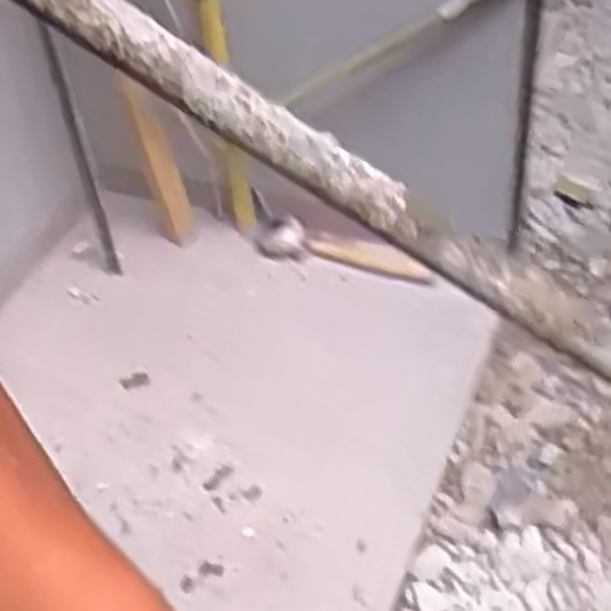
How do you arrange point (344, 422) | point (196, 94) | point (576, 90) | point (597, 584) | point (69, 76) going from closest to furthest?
point (196, 94) → point (597, 584) → point (344, 422) → point (69, 76) → point (576, 90)

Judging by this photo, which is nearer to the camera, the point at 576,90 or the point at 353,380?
the point at 353,380

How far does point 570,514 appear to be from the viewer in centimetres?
151.6

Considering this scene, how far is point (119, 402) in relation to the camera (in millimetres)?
1751

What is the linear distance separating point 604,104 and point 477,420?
4.679ft

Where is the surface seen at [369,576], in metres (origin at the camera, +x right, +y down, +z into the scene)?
(0.099, 0.418, 1.443)

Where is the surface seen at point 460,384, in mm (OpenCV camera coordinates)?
(287, 146, 1753)

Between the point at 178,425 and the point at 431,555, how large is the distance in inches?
20.21

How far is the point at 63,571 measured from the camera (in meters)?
0.371

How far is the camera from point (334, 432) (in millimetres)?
1665

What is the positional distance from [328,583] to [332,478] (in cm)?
19.6

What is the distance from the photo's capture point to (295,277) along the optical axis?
1.982 meters

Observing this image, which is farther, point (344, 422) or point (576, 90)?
point (576, 90)

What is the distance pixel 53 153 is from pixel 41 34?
227mm

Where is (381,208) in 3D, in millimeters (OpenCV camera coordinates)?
(29, -37, 366)

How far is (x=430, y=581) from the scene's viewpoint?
1.432m

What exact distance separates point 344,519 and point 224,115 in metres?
1.224

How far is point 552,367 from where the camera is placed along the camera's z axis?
1728 millimetres

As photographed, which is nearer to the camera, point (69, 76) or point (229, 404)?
point (229, 404)

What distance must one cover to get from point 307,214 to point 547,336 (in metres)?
1.613

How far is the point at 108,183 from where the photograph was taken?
2017mm

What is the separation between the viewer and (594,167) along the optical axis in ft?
7.350

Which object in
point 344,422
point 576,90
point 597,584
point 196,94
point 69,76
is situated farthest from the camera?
point 576,90
